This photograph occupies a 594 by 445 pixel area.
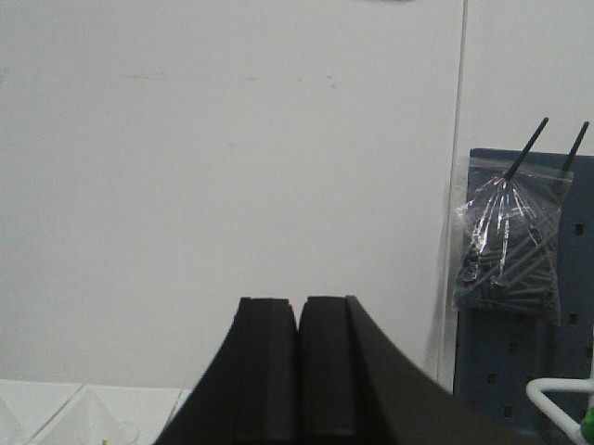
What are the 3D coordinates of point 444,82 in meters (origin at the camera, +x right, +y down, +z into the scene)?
(0.265, -0.228, 0.834)

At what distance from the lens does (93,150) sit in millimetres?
811

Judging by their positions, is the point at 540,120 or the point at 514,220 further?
the point at 540,120

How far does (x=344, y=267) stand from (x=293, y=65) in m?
0.377

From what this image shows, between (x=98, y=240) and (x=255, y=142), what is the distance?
32.8 cm

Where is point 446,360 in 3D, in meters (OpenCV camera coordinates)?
(0.270, 0.276, 0.835)

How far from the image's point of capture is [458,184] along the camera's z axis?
2.719ft

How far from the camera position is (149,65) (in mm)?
812

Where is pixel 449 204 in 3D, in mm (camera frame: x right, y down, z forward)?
(278, -7, 839)

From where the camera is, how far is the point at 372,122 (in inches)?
32.69

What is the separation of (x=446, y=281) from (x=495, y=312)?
0.096 meters

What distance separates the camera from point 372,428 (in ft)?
0.225

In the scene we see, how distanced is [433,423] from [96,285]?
0.846 meters

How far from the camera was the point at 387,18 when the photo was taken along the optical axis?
2.714 feet

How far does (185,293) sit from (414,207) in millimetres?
443

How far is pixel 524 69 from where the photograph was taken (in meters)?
0.837

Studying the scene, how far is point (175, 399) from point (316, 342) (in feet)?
2.459

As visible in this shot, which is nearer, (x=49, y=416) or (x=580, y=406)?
(x=49, y=416)

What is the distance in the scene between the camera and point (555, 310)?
757 millimetres

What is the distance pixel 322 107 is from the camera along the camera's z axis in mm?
826
